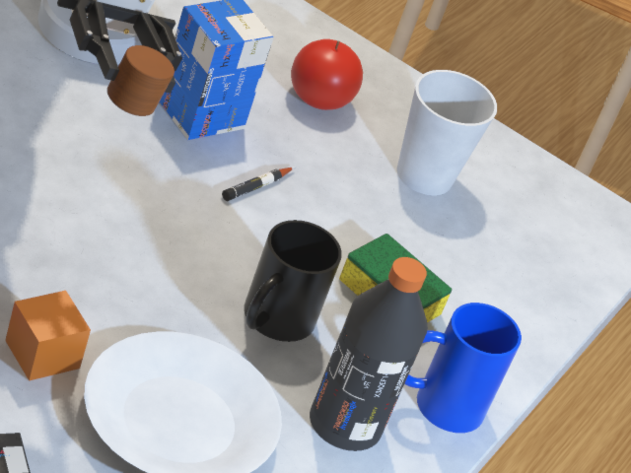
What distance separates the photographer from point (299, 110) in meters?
2.16

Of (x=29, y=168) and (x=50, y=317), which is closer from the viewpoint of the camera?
(x=50, y=317)

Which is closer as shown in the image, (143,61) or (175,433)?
(143,61)

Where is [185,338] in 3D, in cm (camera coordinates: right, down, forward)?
(-11.8, 9.3, 183.6)

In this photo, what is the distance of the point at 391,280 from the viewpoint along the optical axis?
1.71m

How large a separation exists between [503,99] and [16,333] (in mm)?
2153

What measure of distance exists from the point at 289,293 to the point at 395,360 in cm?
15.8

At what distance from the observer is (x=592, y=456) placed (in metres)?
3.18

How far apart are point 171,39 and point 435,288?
0.40 metres

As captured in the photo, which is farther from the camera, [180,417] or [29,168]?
[29,168]

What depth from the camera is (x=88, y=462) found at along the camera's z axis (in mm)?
1727

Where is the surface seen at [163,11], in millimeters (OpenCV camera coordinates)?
(-168, -249, 2225)

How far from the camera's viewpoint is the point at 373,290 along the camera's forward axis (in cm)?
174.1

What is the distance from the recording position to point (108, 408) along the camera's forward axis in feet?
5.79

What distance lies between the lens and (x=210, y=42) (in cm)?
200.0

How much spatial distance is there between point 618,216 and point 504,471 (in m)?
1.00

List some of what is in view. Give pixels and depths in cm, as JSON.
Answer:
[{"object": "plate", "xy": [182, 405], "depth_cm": 179.9}, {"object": "cylinder", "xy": [140, 81], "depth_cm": 164.1}]

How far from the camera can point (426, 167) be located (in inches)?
82.12
